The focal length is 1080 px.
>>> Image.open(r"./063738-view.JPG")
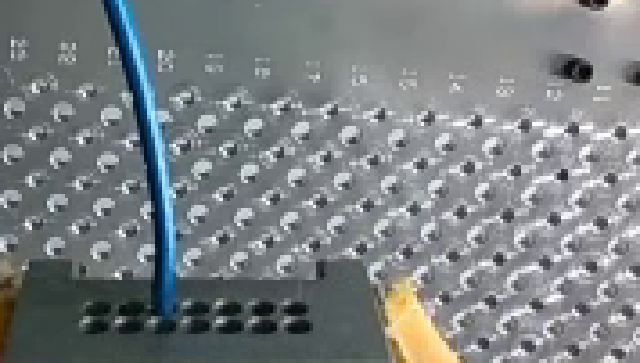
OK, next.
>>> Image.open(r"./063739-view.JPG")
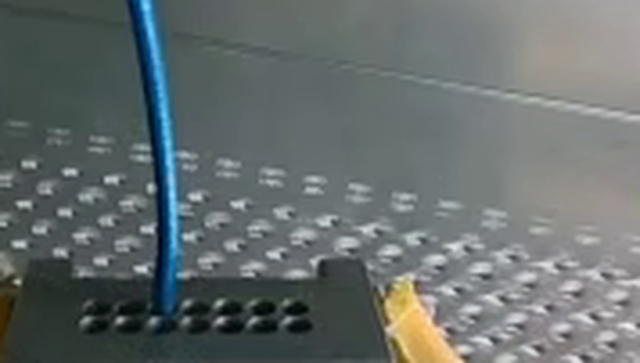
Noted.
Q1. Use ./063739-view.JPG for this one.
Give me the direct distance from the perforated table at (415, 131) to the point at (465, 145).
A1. about 2.3cm

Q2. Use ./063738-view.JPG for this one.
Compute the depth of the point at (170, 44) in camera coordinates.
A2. about 43.3cm

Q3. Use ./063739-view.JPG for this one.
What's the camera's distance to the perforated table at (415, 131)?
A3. about 48.6cm

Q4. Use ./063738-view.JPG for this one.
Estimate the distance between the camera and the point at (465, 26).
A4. about 44.7cm

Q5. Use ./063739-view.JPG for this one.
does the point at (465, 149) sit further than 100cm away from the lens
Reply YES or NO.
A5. NO

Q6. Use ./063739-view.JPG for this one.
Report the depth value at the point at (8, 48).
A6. about 47.9cm

